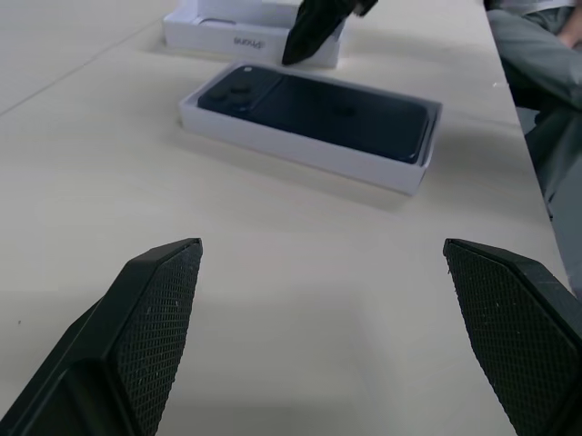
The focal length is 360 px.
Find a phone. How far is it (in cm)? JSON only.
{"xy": [255, 93], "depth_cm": 25.9}
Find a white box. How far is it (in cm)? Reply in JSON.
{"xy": [355, 163], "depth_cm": 22.2}
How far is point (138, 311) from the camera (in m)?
0.06
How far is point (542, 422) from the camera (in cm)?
6.3
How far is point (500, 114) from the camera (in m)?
0.30
